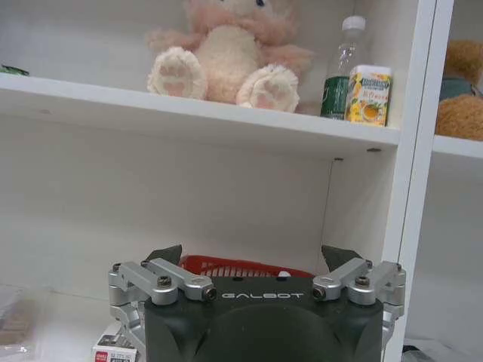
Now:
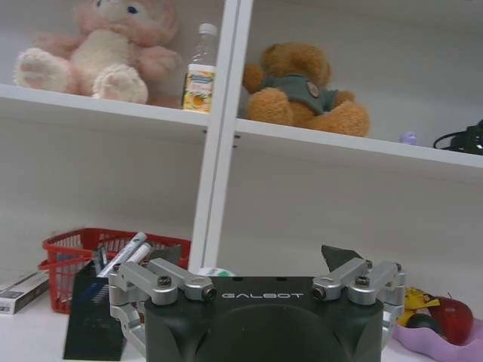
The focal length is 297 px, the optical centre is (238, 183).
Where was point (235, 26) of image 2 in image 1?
[433, 16]
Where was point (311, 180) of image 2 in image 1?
[444, 201]
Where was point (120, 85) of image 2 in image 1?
[278, 92]
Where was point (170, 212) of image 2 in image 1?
[281, 237]
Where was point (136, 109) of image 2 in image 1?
[309, 123]
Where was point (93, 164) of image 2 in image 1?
[193, 180]
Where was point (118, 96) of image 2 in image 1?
[274, 106]
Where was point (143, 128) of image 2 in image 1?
[277, 143]
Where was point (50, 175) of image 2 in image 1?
[144, 193]
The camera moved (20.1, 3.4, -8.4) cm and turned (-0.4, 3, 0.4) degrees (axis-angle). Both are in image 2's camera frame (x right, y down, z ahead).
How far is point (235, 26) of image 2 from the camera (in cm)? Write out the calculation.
In image 1: (433, 16)
Lens distortion: small
With the camera's turn undone = (433, 16) rotated by (0.4, -3, -0.4) degrees = (411, 17)
Shift in x = 411 − 235 = 176 px
Pixels from centre = 411 − 238 = 173 px
Depth = (focal length × move right − pixels from centre × move ahead) / shift = (297 × 20.1 − 173 × (-8.4)) / 176 = (5969.7 − (-1453.2)) / 176 = 7422.9 / 176 = 42.2 cm
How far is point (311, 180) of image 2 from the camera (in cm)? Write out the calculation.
In image 1: (444, 201)
Lens distortion: small
With the camera's turn undone = (444, 201) rotated by (0.4, -3, -0.4) degrees = (422, 197)
Shift in x = 422 − 311 = 111 px
Pixels from centre = 422 − 238 = 184 px
Depth = (focal length × move right − pixels from centre × move ahead) / shift = (297 × 20.1 − 184 × (-8.4)) / 111 = (5969.7 − (-1545.6)) / 111 = 7515.3 / 111 = 67.7 cm
